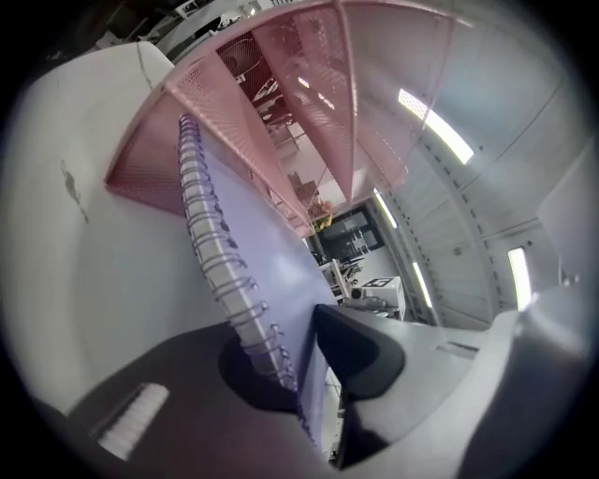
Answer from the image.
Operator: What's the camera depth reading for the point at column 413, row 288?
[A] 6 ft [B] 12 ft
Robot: B
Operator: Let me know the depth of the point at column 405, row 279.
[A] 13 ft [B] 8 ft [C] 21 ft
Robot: A
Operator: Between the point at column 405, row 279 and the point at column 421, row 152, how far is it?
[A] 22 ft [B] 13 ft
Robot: B
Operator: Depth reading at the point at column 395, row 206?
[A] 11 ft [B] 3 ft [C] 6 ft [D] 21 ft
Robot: A
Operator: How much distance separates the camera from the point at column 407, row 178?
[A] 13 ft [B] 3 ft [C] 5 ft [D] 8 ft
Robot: D
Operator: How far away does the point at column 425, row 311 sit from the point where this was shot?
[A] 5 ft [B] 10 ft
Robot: B
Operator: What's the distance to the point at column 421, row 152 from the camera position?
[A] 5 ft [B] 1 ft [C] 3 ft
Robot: A
